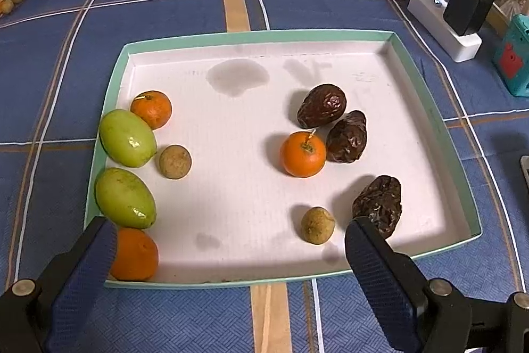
> To hide the oranges, which half of the photo should you cover, the left or right?
left
> If the arm reached for the image centre instead of the oranges, which way would it be off from the oranges, left or right?
right
